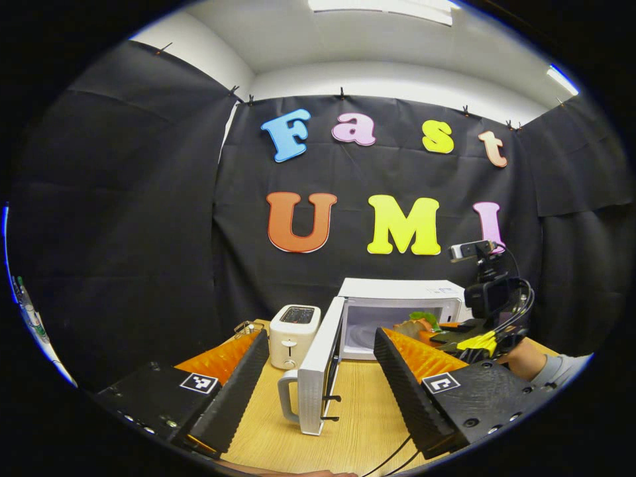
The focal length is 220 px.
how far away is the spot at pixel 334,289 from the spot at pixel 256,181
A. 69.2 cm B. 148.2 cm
A
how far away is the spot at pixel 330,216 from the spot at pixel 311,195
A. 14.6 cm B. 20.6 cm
A
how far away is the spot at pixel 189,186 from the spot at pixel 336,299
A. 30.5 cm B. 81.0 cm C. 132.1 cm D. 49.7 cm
B
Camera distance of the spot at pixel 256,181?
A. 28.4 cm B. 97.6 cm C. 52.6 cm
B
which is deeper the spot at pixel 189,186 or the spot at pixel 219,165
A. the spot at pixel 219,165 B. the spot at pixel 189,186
A
